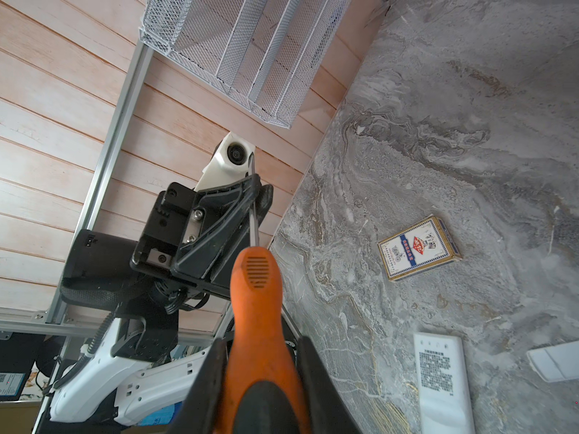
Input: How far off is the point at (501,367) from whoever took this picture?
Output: 28.6 centimeters
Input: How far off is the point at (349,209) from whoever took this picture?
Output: 49.8 centimeters
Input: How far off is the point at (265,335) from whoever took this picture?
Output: 8.3 centimeters
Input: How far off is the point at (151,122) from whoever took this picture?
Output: 48.6 centimeters
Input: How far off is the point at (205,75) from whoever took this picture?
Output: 46.2 centimeters
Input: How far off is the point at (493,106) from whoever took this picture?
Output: 36.5 centimeters
